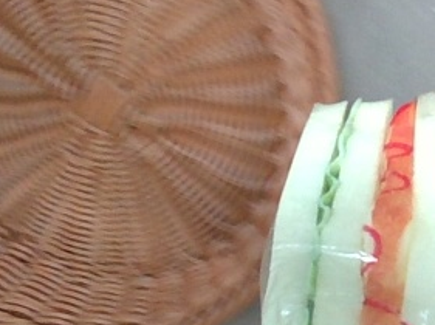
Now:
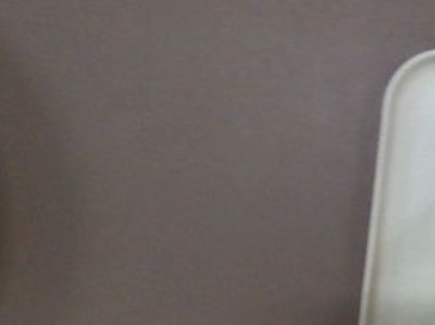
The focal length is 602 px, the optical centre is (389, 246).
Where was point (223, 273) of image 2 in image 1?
out of view
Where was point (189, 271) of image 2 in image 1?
out of view
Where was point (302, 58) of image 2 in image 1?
out of view
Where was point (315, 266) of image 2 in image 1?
out of view
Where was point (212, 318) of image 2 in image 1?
out of view
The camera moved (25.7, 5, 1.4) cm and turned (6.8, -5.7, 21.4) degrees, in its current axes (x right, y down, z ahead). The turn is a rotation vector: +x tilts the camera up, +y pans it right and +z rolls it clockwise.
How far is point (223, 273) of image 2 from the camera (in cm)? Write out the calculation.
In image 1: out of view, so can't triangulate
Estimated depth ≈ 37.3 cm
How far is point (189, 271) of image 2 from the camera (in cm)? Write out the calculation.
In image 1: out of view, so can't triangulate
Estimated depth ≈ 37.5 cm
